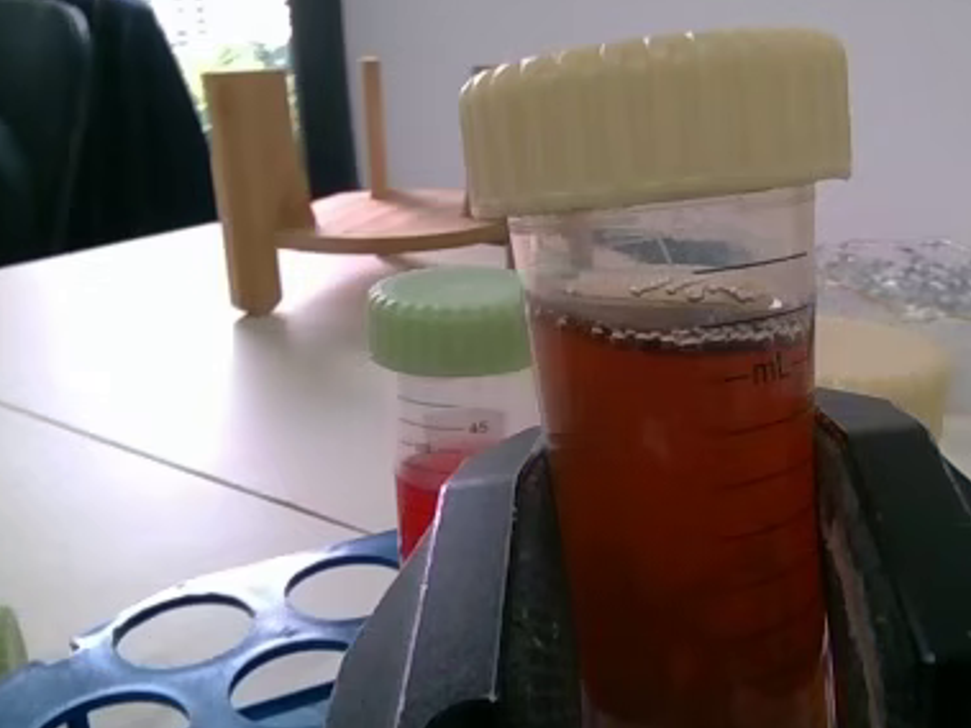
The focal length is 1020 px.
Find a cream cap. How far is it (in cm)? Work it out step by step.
Pixel: (682, 116)
Endpoints: (465, 141), (847, 98)
Apparent size = √((847 − 465)² + (141 − 98)²) = 384 px
True size ≈ 2.9 cm
Depth = focal length × true size / apparent size = 1020 × 2.9 / 384 = 7.7 cm
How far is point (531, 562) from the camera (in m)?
0.079
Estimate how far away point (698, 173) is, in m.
0.073
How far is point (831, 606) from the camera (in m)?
0.088
